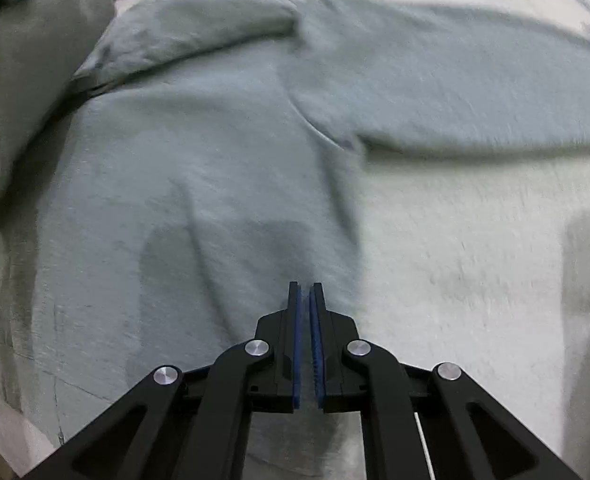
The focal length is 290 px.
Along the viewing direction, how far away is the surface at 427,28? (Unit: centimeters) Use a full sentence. From the lens, the surface at 427,28 is about 16.4 cm away.
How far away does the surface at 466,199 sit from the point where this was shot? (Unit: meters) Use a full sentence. The z-distance from the camera to the surface at 466,199 is 0.128 m.
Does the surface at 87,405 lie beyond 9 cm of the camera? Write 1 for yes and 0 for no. 1
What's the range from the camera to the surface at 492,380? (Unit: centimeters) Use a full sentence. Looking through the camera, the surface at 492,380 is about 10.1 cm away.
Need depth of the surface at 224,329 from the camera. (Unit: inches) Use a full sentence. The surface at 224,329 has a depth from the camera of 5.4 in.
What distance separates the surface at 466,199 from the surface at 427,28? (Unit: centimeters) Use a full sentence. The vector from the surface at 466,199 to the surface at 427,28 has a length of 15.1 cm.
